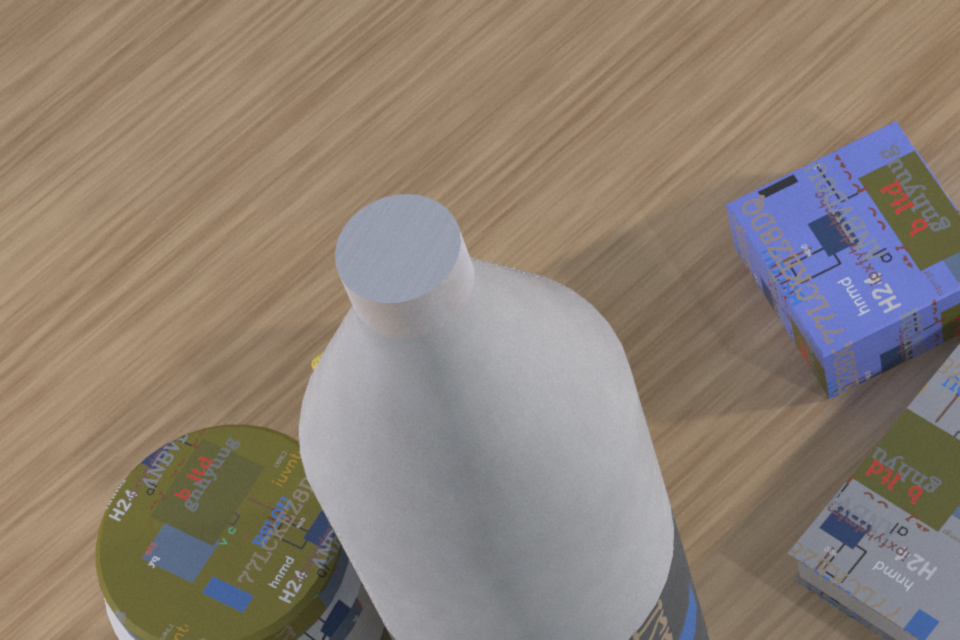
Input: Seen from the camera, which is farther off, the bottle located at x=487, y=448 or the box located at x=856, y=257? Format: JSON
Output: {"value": "box"}
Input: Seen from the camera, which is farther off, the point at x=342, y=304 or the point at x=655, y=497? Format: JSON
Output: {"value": "point at x=342, y=304"}
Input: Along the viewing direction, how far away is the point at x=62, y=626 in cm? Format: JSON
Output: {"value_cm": 93.8}
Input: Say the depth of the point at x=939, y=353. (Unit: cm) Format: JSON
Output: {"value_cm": 92.6}
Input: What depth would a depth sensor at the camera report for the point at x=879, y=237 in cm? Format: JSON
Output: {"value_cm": 92.0}
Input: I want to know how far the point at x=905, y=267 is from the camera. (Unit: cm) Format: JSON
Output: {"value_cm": 91.1}
